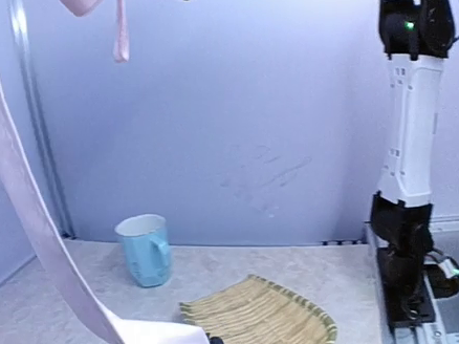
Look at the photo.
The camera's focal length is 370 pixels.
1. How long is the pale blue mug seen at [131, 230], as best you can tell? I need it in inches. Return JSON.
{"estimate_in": 4.9}
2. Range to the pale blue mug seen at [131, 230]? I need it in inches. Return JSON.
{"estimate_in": 24.9}
